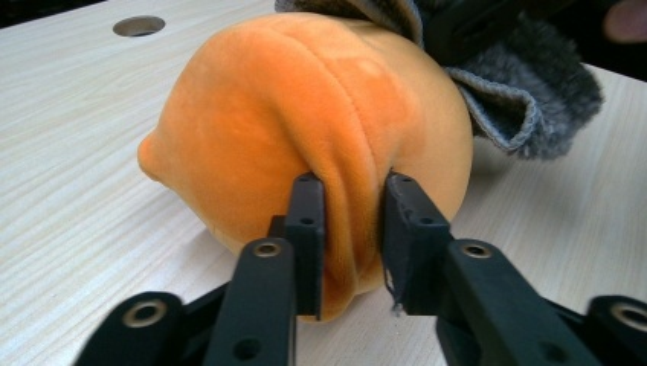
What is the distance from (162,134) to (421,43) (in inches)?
4.54

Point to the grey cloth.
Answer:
(525, 99)

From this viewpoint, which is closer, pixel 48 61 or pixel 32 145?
pixel 32 145

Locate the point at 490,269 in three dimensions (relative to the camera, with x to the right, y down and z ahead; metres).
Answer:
(0.031, 0.016, 0.062)

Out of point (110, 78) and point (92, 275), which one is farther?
point (110, 78)

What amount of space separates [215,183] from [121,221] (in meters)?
0.109

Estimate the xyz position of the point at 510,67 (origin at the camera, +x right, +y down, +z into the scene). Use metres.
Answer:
(0.083, -0.051, 0.145)

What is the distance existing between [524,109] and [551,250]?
88mm

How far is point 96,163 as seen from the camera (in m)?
0.206

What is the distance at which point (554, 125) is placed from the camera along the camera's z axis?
0.142 m

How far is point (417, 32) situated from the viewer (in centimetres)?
14.5

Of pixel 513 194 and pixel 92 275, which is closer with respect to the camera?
pixel 92 275

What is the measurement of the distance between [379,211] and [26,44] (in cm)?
37.6

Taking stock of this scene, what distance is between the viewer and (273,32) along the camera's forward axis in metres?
0.095

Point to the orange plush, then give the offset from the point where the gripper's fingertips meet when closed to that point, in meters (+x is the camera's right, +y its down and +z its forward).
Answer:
[305,99], offset (-0.015, -0.024, -0.022)

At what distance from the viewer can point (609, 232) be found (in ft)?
0.625

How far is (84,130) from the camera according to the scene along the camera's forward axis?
0.226 m

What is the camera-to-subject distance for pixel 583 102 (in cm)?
14.7

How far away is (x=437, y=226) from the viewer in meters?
0.072
